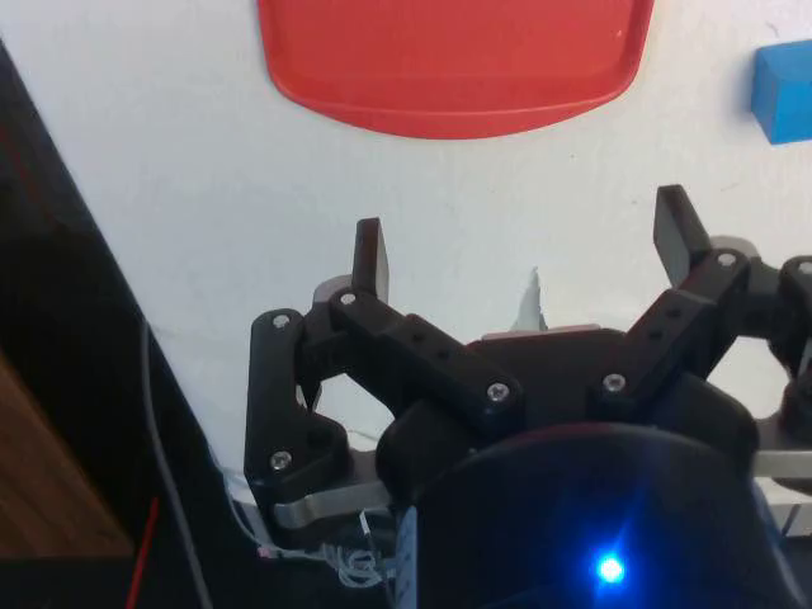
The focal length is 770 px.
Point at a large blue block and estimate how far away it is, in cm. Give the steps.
Position in the image: (784, 90)
Opposite edges: (780, 45), (780, 144)
Apparent size = 144 - 45 = 99 px
Real size ~ 6.7 cm
Distance = focal length * real size / apparent size = 770 * 6.7 / 99 = 52.1 cm
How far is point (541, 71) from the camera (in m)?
0.550
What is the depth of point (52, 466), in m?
1.019
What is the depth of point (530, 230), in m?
0.660
